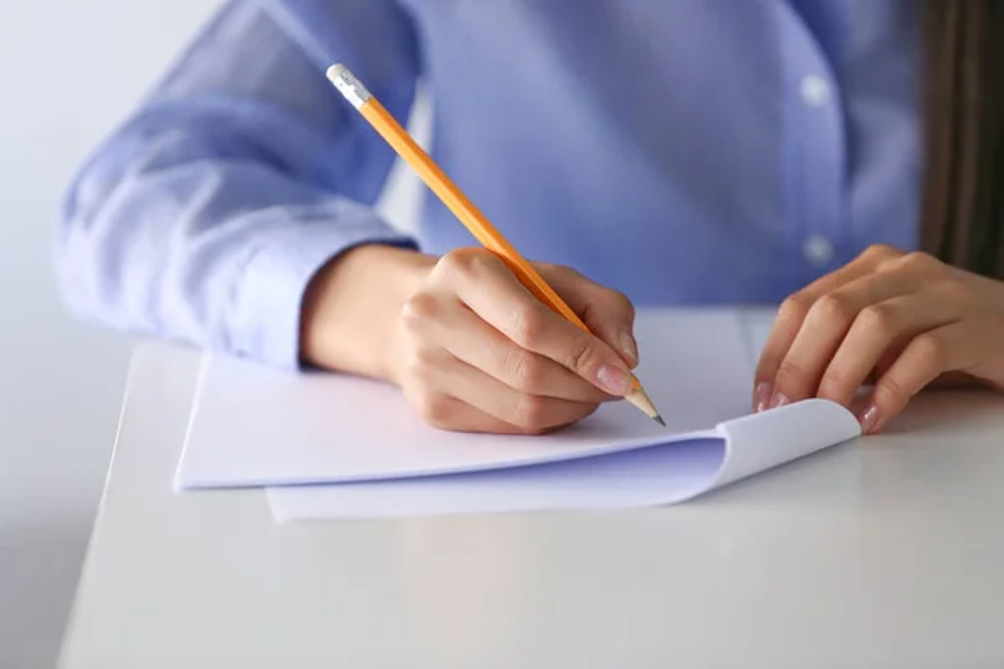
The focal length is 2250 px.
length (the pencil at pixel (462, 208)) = 18 centimetres
